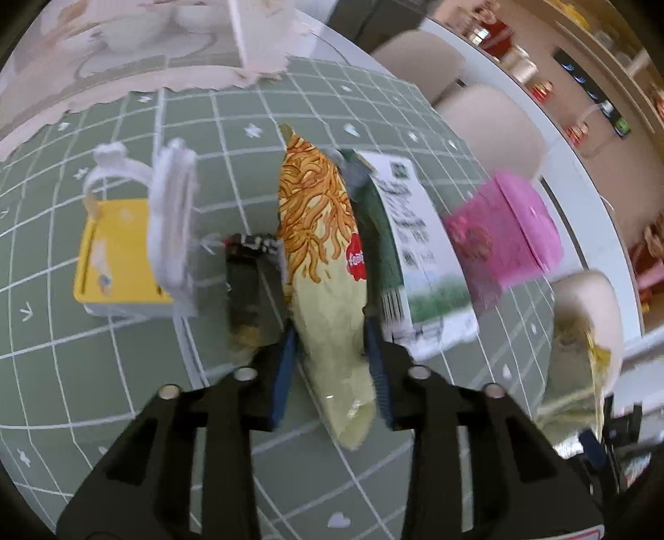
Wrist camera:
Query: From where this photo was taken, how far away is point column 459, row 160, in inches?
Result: Roughly 12.3 inches
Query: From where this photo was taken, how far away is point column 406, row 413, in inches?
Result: Roughly 2.5 inches
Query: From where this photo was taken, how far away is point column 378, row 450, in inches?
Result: Roughly 4.9 inches
